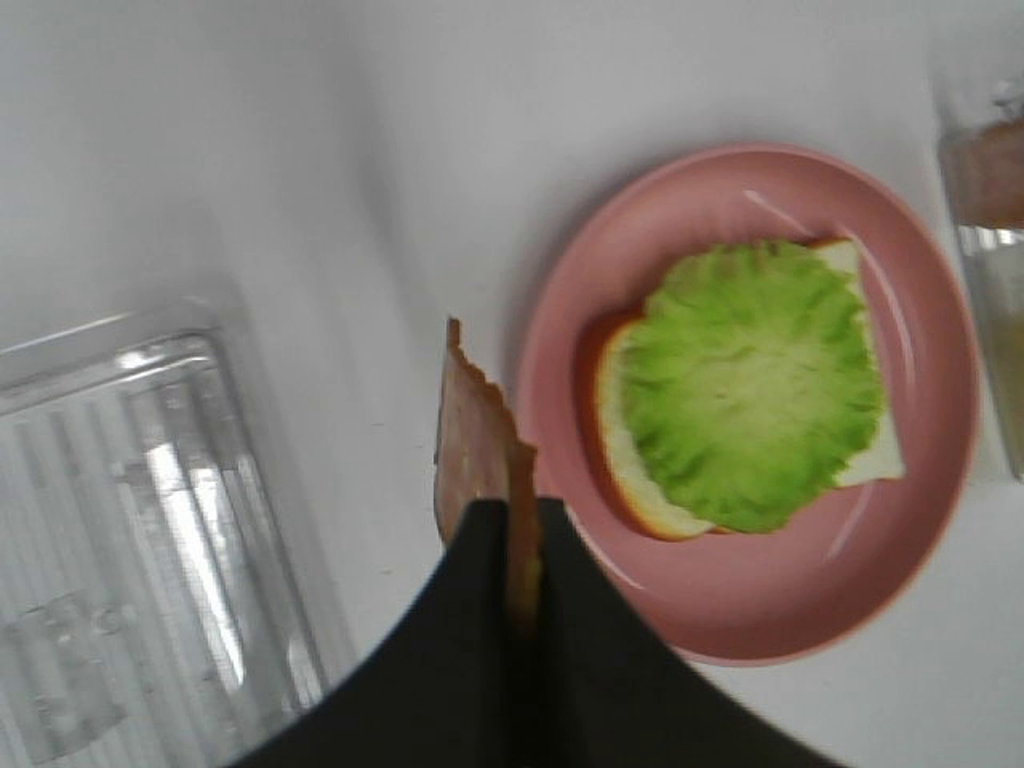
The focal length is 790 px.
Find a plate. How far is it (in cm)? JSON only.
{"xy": [744, 599], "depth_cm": 33.7}
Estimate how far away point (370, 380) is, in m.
0.307
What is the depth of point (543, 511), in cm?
11.1
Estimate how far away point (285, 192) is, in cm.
29.9
